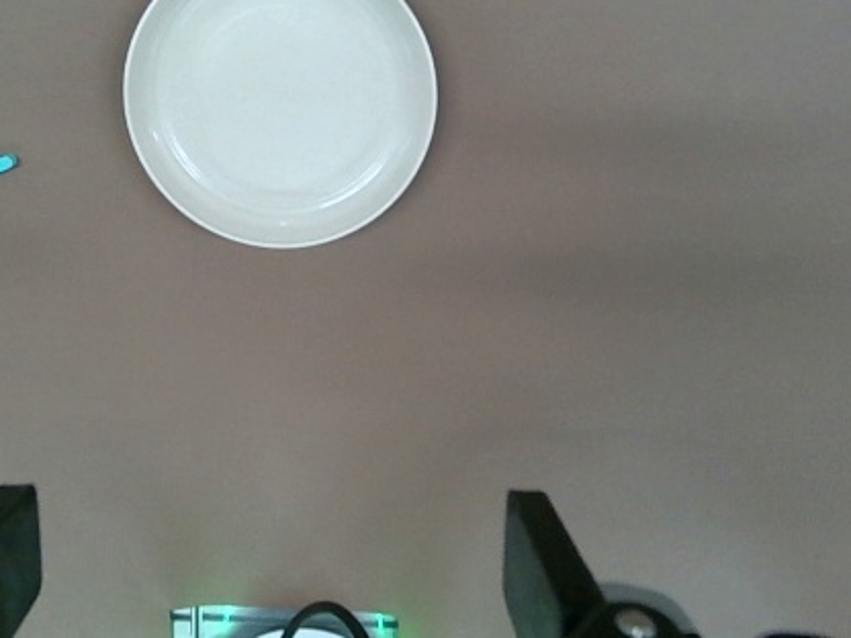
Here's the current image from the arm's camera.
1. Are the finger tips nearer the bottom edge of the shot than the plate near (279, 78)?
yes
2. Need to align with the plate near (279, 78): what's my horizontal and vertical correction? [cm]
2 to the left / 11 up
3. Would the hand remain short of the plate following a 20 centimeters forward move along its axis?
yes
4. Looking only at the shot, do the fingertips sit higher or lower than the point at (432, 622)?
higher
